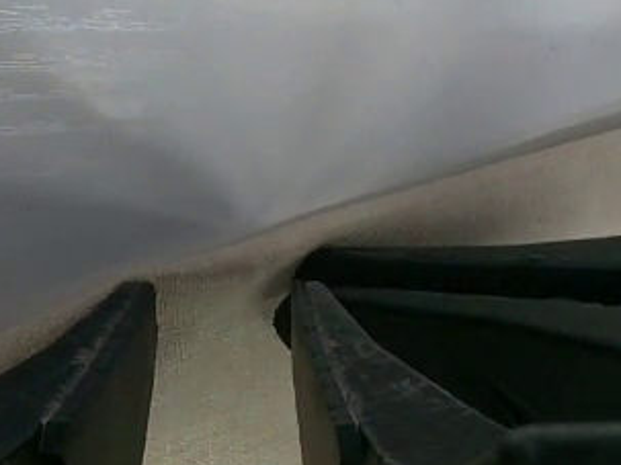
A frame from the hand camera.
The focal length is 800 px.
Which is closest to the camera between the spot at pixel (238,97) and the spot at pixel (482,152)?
The spot at pixel (238,97).
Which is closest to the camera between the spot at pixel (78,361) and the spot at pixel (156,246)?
The spot at pixel (78,361).
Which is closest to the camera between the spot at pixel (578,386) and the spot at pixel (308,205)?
The spot at pixel (578,386).
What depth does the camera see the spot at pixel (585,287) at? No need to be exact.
Approximately 16 cm.
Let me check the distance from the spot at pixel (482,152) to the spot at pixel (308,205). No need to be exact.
About 6 cm.
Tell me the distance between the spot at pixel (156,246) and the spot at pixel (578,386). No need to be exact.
That's roughly 8 cm.
